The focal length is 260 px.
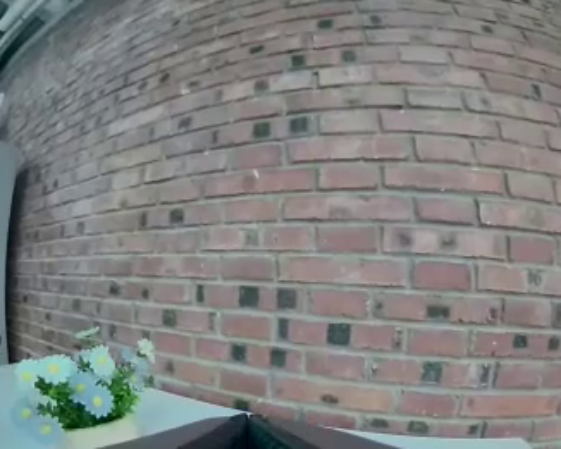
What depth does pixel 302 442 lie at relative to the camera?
0.223 ft

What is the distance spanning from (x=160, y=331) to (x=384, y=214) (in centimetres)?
52.7

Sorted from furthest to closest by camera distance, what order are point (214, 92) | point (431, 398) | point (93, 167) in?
1. point (93, 167)
2. point (214, 92)
3. point (431, 398)

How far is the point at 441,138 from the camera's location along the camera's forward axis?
1.556 ft

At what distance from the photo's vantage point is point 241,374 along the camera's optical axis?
453 mm

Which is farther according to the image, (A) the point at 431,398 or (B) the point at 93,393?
(A) the point at 431,398

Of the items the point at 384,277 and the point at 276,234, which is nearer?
the point at 384,277

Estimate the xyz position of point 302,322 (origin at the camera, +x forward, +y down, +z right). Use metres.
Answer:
(0.454, 0.177, 0.042)

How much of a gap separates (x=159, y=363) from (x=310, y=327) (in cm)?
36.4

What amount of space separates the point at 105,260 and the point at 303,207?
0.522 meters

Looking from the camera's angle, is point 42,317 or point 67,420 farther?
point 42,317

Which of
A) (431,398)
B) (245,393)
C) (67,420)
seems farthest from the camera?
(245,393)

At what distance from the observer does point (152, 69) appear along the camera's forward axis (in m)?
0.699

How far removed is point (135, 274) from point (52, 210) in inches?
18.61

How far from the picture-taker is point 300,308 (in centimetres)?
46.1

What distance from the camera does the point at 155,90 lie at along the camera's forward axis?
0.673 metres

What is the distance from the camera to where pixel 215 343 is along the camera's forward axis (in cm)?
48.1

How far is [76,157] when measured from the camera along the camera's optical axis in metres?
0.718

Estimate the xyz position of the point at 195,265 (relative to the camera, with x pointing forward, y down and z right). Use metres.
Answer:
(0.529, 0.083, -0.180)

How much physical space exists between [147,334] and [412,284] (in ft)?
1.884

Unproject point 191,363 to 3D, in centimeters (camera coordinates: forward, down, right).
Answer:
(48.2, 29.4, -19.0)

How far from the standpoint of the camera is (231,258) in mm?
514

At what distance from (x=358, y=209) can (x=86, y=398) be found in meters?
0.496
